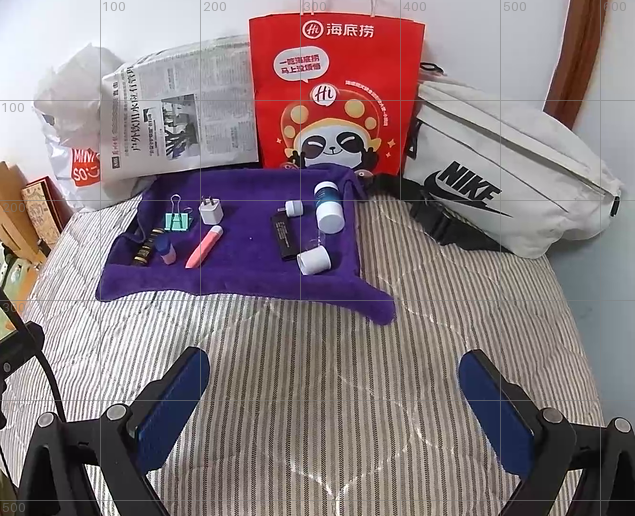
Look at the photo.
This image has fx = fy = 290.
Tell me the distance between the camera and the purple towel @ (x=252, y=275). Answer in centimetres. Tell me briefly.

That's 31.3 centimetres.

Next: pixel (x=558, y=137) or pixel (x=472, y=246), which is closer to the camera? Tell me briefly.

That would be pixel (x=558, y=137).

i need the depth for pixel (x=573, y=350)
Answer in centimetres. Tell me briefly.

Roughly 26.6 centimetres from the viewpoint.

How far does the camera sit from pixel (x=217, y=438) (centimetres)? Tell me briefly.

It's 23.2 centimetres away.

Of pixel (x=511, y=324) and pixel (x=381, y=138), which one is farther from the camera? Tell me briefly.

My answer is pixel (x=381, y=138).

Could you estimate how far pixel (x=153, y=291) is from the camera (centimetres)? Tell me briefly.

About 34.4 centimetres.

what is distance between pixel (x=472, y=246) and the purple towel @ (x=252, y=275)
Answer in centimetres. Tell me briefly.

29.9 centimetres or so.

